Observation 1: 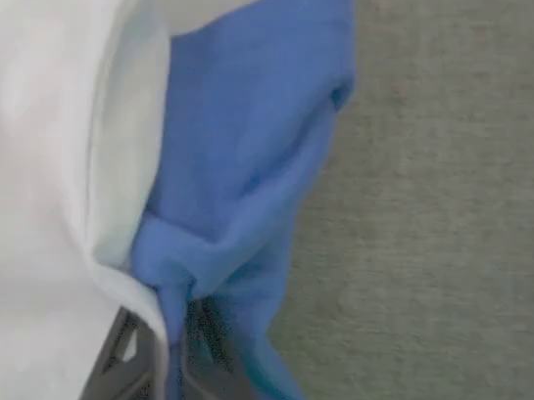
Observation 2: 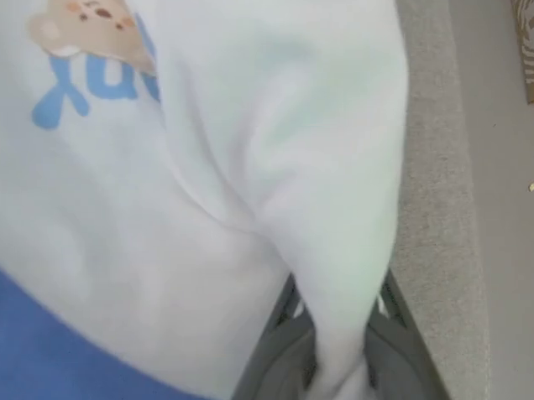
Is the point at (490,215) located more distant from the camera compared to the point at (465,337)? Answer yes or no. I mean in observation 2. Yes.
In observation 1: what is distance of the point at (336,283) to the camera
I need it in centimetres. 12.8 cm.
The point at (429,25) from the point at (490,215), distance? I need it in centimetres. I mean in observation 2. 44.1 cm.
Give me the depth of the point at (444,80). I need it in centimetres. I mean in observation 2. 21.4 cm.
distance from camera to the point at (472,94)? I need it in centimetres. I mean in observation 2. 57.9 cm.
